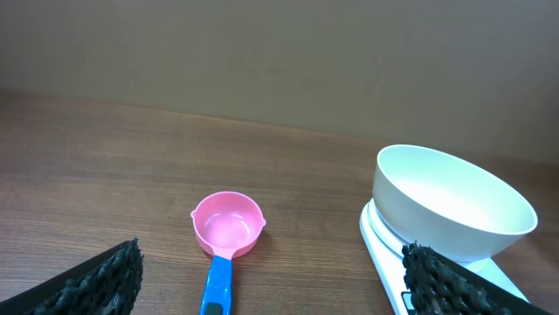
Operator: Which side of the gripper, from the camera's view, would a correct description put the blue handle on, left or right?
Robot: Left.
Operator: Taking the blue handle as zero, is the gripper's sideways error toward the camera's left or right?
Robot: Right.
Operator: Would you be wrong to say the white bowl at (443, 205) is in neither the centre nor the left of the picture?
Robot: No.
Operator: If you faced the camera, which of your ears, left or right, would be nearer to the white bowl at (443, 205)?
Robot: Left.
